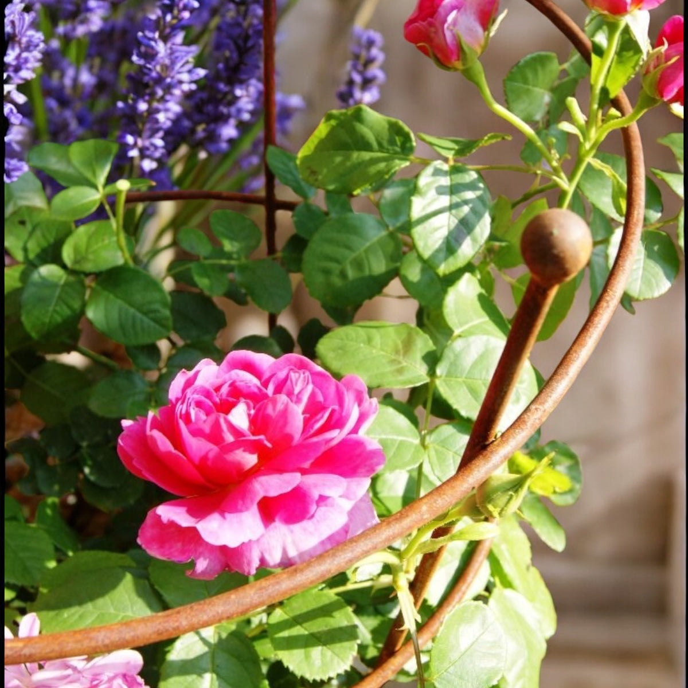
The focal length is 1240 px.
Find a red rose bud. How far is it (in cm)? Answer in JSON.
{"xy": [667, 64], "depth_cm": 47.8}
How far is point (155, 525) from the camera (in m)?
0.419
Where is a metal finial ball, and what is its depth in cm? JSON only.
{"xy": [556, 245], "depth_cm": 36.0}
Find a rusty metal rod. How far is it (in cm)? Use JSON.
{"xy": [550, 270], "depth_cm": 36.3}
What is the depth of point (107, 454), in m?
0.634
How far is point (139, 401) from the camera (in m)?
0.604
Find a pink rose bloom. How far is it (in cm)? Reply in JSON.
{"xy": [255, 464], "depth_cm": 42.6}
